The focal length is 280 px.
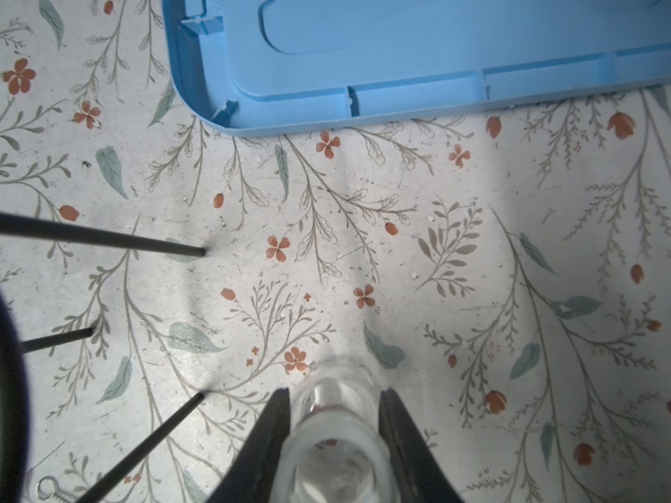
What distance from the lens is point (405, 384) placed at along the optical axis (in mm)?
155

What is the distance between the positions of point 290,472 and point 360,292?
0.322 ft

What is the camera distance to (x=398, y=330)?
0.513 ft

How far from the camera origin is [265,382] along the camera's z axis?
15.5 cm

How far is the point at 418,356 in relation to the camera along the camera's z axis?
15.6 centimetres

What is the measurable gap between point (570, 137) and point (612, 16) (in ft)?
0.22

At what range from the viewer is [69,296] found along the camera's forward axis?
0.16 metres

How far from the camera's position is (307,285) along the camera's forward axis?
0.517 feet

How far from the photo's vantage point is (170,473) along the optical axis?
153 millimetres

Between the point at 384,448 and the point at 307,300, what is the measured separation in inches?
3.46

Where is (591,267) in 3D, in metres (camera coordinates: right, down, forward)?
(0.144, 0.008, 0.158)

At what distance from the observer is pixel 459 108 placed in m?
0.15

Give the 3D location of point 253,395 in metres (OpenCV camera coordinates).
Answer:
(-0.045, 0.073, 0.154)

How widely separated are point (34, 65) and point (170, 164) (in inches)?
3.94

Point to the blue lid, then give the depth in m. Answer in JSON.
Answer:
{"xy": [427, 53], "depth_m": 0.157}

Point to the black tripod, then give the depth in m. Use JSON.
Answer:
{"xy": [14, 392], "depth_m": 0.048}

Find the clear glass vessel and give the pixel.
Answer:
(336, 457)
